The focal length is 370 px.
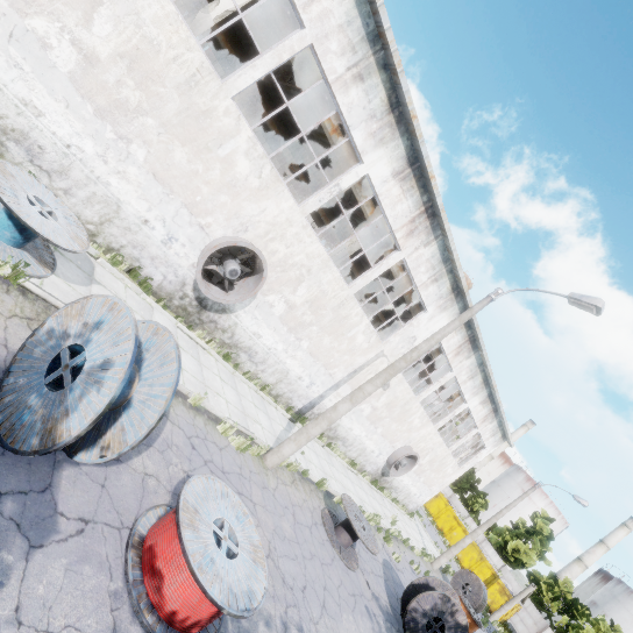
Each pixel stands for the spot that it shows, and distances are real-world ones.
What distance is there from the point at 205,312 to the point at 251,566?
848 cm

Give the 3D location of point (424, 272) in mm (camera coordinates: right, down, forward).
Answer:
(4727, -1937, 15880)

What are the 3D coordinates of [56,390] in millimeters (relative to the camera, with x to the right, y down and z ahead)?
(-3312, 926, 5042)

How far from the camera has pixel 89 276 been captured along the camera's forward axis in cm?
927

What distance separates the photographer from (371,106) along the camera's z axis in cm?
1104

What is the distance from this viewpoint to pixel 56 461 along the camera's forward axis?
5.38m

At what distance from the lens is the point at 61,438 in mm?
4460

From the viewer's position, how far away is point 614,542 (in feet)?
199

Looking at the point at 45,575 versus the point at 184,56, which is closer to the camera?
the point at 45,575

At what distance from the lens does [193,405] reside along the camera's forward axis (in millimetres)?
9712

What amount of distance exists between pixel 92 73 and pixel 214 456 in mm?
9229

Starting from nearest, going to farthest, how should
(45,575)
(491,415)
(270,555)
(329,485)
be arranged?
(45,575), (270,555), (329,485), (491,415)

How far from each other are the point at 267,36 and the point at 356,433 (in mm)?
21800

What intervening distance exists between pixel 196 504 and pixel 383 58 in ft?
39.1

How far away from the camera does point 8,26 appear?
7596mm

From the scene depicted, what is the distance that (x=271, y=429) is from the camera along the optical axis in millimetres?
13946

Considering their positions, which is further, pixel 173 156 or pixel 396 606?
pixel 396 606

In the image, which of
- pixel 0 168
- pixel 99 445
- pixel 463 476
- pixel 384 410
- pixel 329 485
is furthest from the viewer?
pixel 463 476

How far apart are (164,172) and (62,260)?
339 centimetres

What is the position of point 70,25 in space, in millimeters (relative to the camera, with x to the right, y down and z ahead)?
(-5203, -6211, 7875)

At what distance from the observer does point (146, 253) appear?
1117 cm

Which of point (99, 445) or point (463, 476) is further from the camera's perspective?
point (463, 476)

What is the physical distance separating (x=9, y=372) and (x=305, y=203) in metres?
9.08
